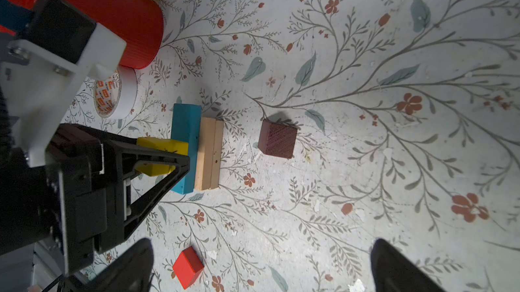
How wide is the red cube near x=187, y=266, for grasping purposes? Answer in a sentence.
Answer:
Measured across, the red cube near x=187, y=266 comes to 34 millimetres.
how far between the blue plank near x=187, y=113 and the tape roll near x=109, y=98
Answer in a sentence.
Answer:
The 3D distance between the blue plank near x=187, y=113 and the tape roll near x=109, y=98 comes to 260 millimetres.
The tape roll near x=109, y=98 or the red cube near x=187, y=266: which one is farther away from the camera? Answer in a sentence.
Answer:
Given the tape roll near x=109, y=98 and the red cube near x=187, y=266, the farther one from the lens is the tape roll.
